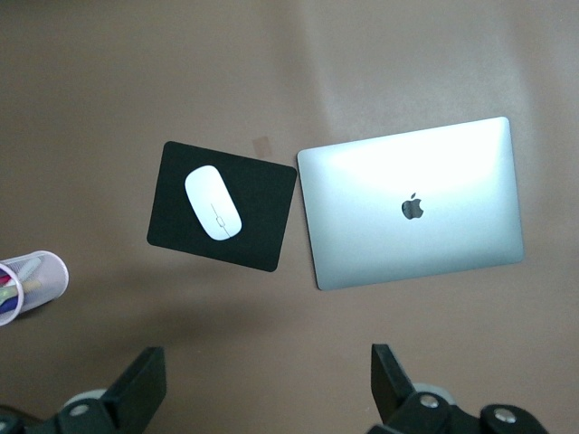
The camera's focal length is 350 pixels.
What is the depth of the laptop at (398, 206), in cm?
49.6
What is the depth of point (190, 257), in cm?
54.0
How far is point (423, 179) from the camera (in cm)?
50.2
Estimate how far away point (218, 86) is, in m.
0.52
